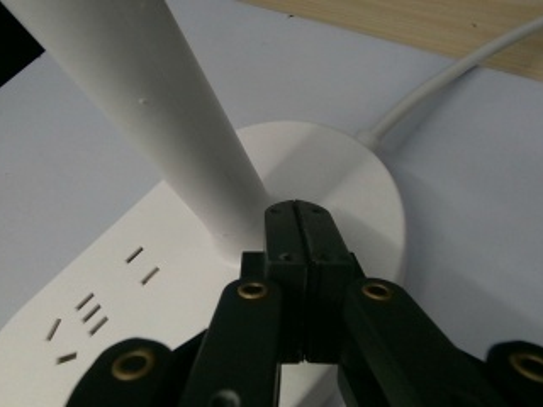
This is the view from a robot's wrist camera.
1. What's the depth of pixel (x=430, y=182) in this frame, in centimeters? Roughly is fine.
approx. 15 centimeters
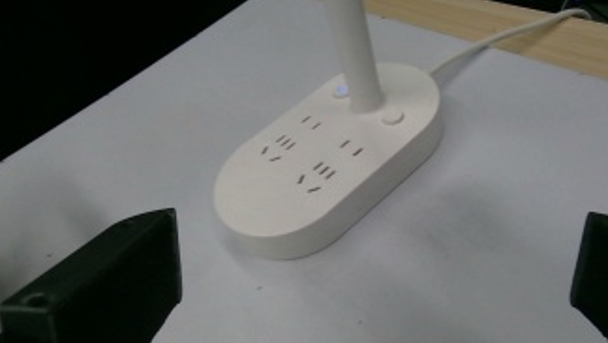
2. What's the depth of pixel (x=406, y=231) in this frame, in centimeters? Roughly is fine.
approx. 25 centimeters
